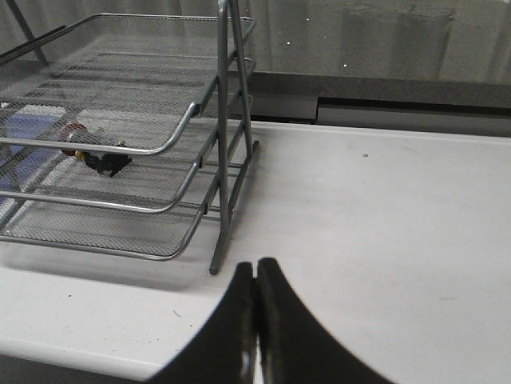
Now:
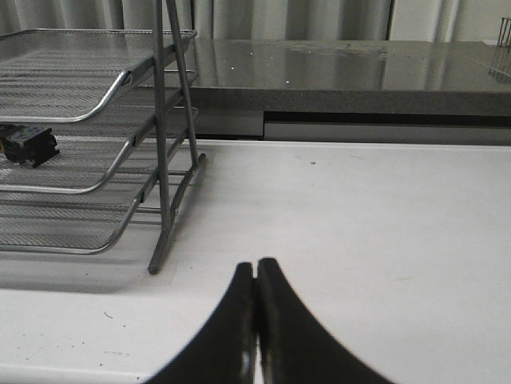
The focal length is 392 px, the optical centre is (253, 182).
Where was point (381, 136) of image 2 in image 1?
[439, 125]
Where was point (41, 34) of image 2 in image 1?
[105, 20]
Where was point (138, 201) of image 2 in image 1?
[202, 212]
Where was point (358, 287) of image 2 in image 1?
[401, 304]
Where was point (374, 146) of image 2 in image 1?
[430, 135]
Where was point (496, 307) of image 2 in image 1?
out of view
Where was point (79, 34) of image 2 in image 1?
[140, 19]
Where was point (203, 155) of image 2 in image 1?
[256, 143]
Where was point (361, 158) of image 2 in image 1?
[415, 151]
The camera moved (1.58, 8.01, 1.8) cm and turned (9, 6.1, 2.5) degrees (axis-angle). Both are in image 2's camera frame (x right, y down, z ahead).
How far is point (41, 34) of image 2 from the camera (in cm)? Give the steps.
In image 1: (105, 20)
Lens distortion: small
With the camera's turn undone = (105, 20) rotated by (-9, -6.1, -2.5) degrees = (58, 90)
Disparity in y = 90 - 34 = 56 px
Pixels from centre = 90 - 182 = -92 px
Depth = (focal length * move down - pixels from centre * move ahead) / disparity = (392 * 8.01 - (-92) * 1.8) / 56 = (3139.92 - (-165.6)) / 56 = 3305.52 / 56 = 59.0 cm
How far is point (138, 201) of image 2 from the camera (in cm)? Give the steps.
In image 1: (202, 212)
Lens distortion: small
With the camera's turn undone = (202, 212) rotated by (-9, -6.1, -2.5) degrees = (160, 280)
Disparity in y = 280 - 201 = 79 px
Pixels from centre = 280 - 182 = 98 px
Depth = (focal length * move down - pixels from centre * move ahead) / disparity = (392 * 8.01 - 98 * 1.8) / 79 = (3139.92 - 176.4) / 79 = 2963.52 / 79 = 37.5 cm
